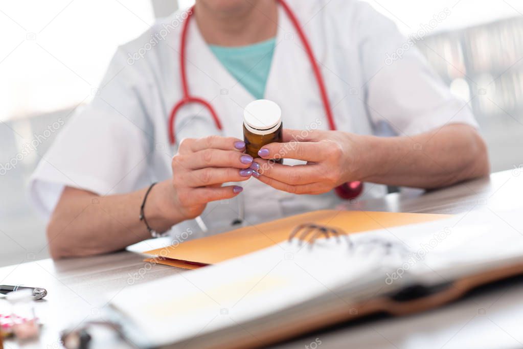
From where this photo was taken, how far away is the black beaded bracelet at (143, 215) in inches? Answer: Roughly 36.4 inches.
Would the amber pill bottle at (262, 125) make it through a 4 inches-wide passage? (Y/N) Answer: Y.
How far does the black beaded bracelet at (143, 215) sit from the amber pill bottle at (262, 125) in inches? Answer: Roughly 9.8 inches.
How far away from the viewer does the amber pill bottle at (262, 125) sit in inches? Answer: Roughly 29.5 inches.
